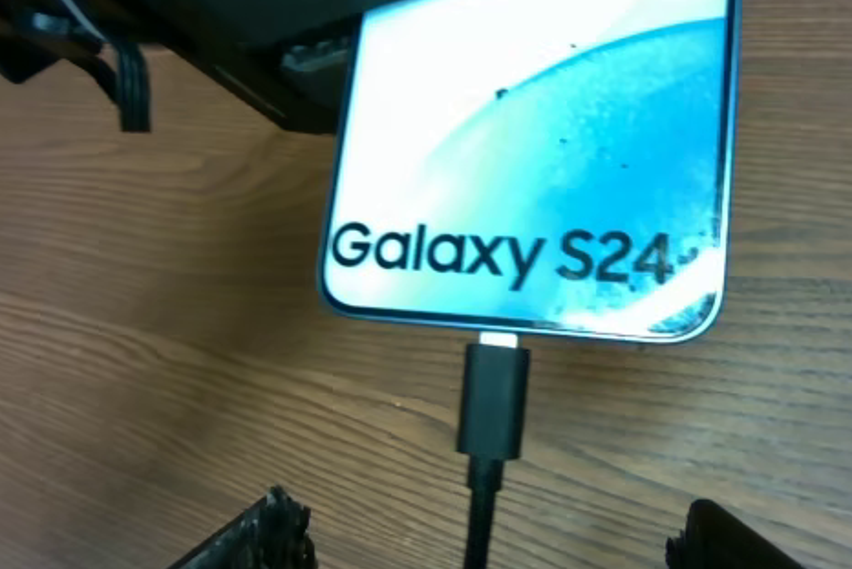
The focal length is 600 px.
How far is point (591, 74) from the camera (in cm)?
10.6
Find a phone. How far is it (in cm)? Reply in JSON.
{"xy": [527, 220], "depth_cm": 10.5}
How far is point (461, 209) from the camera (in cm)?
10.8
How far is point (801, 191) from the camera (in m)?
0.276
